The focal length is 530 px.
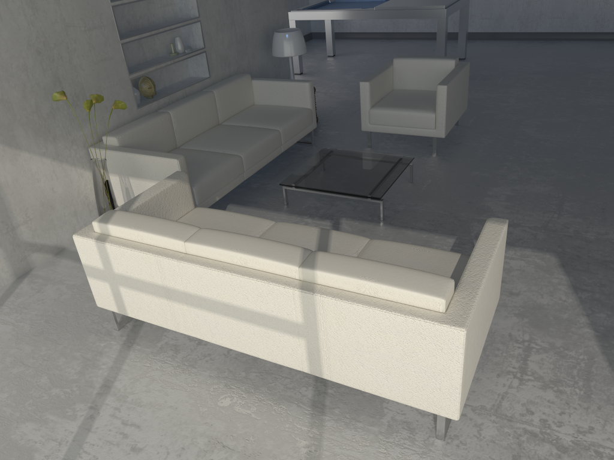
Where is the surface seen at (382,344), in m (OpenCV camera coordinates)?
(0.28, 0.42, 1.95)

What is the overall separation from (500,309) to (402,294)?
1078 millimetres

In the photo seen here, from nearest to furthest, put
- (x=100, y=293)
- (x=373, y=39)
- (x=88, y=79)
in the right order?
(x=100, y=293) < (x=88, y=79) < (x=373, y=39)

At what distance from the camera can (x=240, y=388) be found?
7.89ft

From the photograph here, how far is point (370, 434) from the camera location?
2.13m

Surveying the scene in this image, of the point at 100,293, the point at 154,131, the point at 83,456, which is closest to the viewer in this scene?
the point at 83,456

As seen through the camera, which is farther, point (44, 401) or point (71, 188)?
point (71, 188)

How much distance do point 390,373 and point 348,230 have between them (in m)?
1.64

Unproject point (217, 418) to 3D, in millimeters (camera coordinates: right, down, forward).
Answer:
(-382, 806, 2265)

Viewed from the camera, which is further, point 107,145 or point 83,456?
point 107,145

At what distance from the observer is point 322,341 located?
2.10 meters

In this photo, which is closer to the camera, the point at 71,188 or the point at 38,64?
the point at 38,64

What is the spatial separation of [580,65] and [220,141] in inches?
192

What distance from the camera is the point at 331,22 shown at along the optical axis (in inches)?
313

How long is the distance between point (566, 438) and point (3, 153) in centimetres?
328

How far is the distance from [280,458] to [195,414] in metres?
0.46

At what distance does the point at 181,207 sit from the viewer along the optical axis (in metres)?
3.12

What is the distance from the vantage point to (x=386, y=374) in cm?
201

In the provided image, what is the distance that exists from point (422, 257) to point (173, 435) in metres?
1.35

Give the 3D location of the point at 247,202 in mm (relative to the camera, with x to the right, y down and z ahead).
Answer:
(-455, -213, 4055)

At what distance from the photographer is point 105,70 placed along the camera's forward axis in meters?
3.73

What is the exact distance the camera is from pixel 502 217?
3.52 meters

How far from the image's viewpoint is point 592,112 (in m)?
5.07
